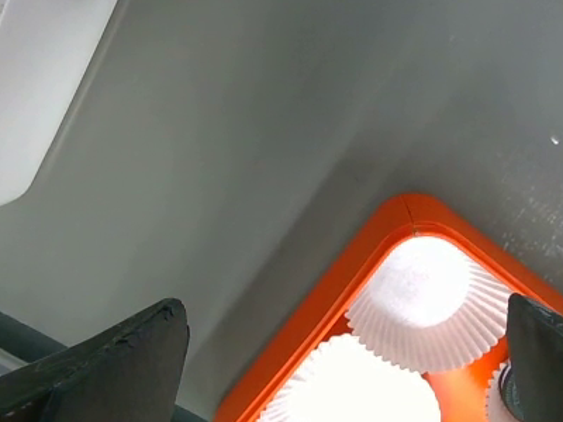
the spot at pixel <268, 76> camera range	25.8 cm
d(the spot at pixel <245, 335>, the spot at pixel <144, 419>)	17.3 cm
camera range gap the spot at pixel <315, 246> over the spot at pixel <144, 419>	15.5 cm
